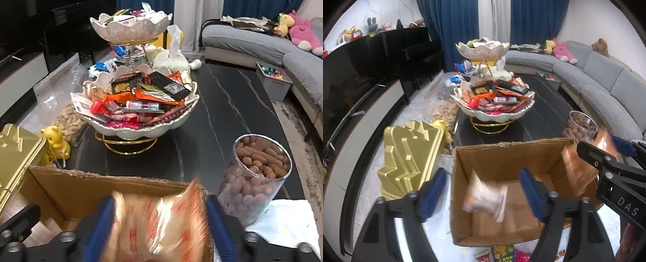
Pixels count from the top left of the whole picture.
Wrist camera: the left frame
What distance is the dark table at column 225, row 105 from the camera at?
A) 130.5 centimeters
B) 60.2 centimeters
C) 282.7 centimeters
B)
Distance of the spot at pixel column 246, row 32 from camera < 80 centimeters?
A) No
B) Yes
A)
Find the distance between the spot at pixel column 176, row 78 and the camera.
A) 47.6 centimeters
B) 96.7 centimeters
A)
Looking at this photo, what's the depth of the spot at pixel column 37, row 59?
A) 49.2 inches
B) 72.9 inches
A)
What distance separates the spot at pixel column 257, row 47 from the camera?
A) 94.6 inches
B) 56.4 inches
B)
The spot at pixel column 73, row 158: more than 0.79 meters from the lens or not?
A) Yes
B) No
B)
